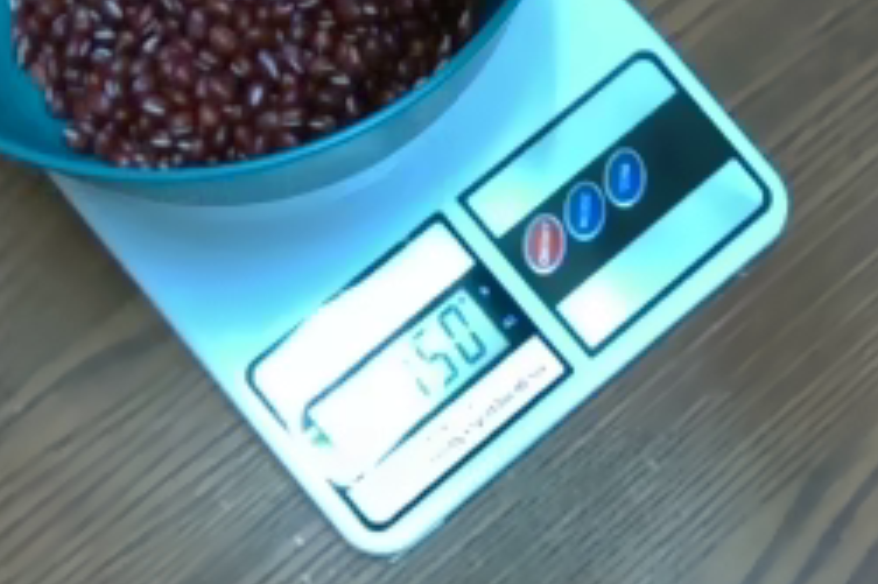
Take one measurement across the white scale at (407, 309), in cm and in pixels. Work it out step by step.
Physical span ≈ 15.3 cm
Opposite edges: (214, 380), (650, 23)
Apparent span = sqrt((650 - 214)^2 + (380 - 23)^2) = 564 px
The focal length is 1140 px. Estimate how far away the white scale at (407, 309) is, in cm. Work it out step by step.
Depth = focal length * physical span / apparent span = 1140 * 15.3 / 564 = 30.9 cm
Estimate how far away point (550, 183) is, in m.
0.30
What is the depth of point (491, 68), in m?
0.31
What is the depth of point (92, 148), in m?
0.28
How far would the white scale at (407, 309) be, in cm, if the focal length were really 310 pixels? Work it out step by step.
Depth = focal length * physical span / apparent span = 310 * 15.3 / 564 = 8.4 cm
